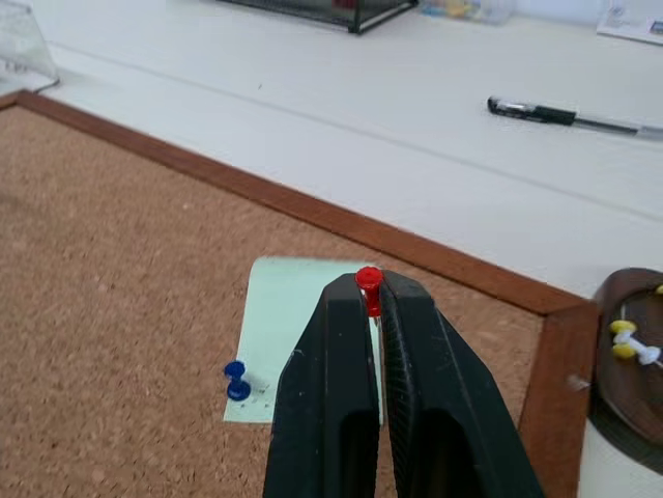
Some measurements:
Prompt: Ranking the tray located at 635,390 and the red pushpin located at 368,281 by distance from the camera, which comes out farther?
Response: tray

Prompt: Ranking pixel 404,103 and the blue pushpin located at 237,381 by distance from the camera, which comes out farther?
Response: pixel 404,103

Prompt: Ranking pixel 182,361 and pixel 81,240 by distance from the camera, which comes out farther?
Response: pixel 81,240

Prompt: Ranking pixel 231,216 and pixel 141,155 by distance from the camera, which comes out farther?
Response: pixel 141,155

Prompt: Ranking pixel 345,147 and pixel 488,313 by distance from the camera, which comes out farther?
Response: pixel 345,147

